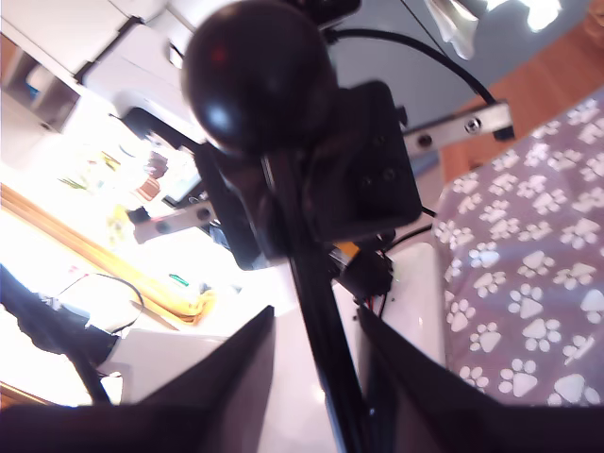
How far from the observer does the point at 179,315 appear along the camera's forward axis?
12.206ft

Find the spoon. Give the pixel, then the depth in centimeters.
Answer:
(256, 76), 9.7 centimeters

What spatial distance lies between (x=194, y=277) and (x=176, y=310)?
0.32m

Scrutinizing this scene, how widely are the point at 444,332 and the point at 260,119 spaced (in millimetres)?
386

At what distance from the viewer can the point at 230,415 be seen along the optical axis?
0.276ft

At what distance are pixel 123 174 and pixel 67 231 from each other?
601 millimetres

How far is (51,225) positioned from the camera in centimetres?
319.7

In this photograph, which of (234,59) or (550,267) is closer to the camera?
(234,59)

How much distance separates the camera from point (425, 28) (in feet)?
6.49

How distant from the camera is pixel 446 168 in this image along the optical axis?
635 millimetres

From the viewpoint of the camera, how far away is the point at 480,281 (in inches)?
17.38

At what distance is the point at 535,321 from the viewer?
368 millimetres

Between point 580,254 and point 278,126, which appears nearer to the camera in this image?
point 278,126

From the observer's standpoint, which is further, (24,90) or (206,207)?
(24,90)

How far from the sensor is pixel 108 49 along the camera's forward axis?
421 mm

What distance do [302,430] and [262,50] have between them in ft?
1.63

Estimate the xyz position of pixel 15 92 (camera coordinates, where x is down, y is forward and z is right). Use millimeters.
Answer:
(-995, 3110, -2131)

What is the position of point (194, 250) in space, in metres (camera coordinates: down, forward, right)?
(0.183, 3.580, -0.951)
